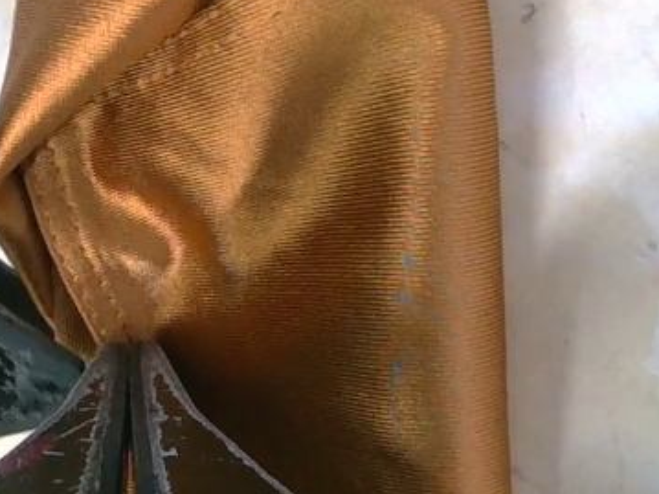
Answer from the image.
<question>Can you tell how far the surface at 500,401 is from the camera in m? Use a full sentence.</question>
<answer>The range from the camera to the surface at 500,401 is 0.116 m.</answer>
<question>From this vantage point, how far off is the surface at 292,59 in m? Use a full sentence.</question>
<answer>The image puts the surface at 292,59 at a depth of 0.116 m.</answer>
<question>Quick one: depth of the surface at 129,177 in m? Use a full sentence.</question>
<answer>Relative to the camera, the surface at 129,177 sits at a depth of 0.129 m.</answer>
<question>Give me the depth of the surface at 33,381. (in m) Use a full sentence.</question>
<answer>The camera sees the surface at 33,381 at a depth of 0.129 m.</answer>
